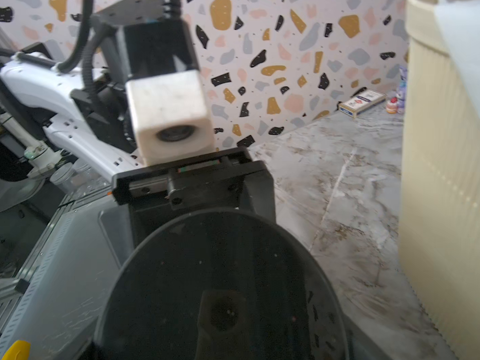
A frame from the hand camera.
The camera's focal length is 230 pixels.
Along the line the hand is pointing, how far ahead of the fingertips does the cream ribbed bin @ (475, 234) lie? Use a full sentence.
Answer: The approach-axis offset between the TCP and the cream ribbed bin @ (475, 234) is 67 millimetres.
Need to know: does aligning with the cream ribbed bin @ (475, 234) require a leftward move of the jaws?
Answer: No
